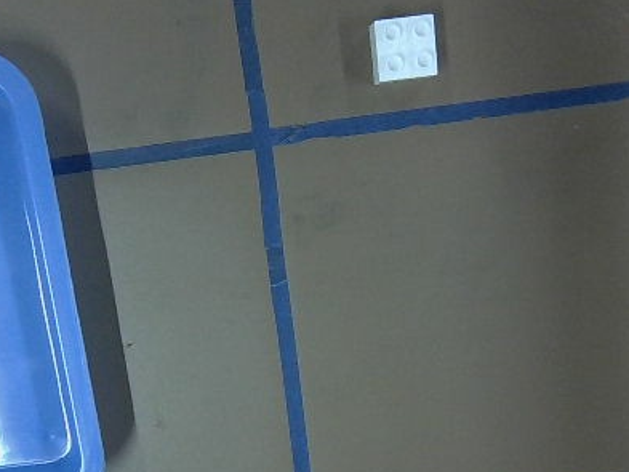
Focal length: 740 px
Work out how far point [580, 460] is from the camera's viewpoint. Use meters. No need to be exact.
0.47
Work out how far point [231, 108] is from the camera's viewpoint. Use meters. No need to be exact.
0.42
Work out how far point [410, 301] is from the camera's viewpoint. Use meters. No need to be exact.
0.44
Work out how far point [327, 405] is from the camera's viewpoint. Use meters. No need to be exact.
0.45
Work out how far point [495, 447] is from the camera's viewpoint. Use meters. No need to be exact.
0.46
